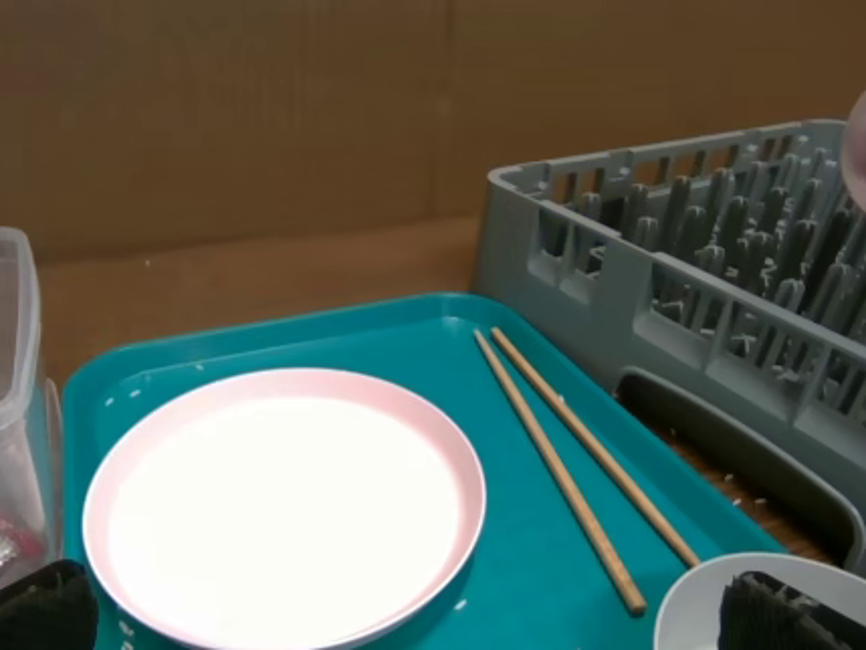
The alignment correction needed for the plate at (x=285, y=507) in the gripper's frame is 62 mm left and 133 mm down.
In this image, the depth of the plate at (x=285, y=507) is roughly 323 mm.
